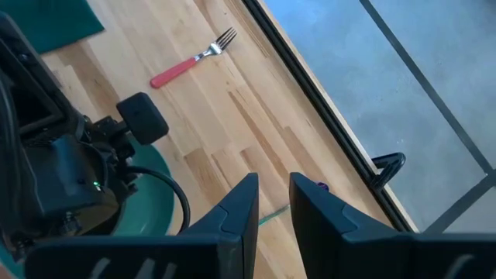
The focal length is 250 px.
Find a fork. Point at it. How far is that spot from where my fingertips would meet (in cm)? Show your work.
Where the fingertips would meet: at (275, 183), depth ≈ 10.9 cm
Fork: at (194, 58), depth ≈ 50.8 cm
Ahead = object depth − fingertip depth = 50.8 − 10.9 = 39.9 cm
Right of the fingertips ≈ -12.5 cm
Down from the fingertips ≈ -18.4 cm
Straight-line distance = √(ahead² + right² + down²) = √(39.9² + (-12.5)² + (-18.4)²) = 45.7 cm
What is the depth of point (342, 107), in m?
1.611
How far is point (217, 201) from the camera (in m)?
0.457
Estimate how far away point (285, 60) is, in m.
0.545
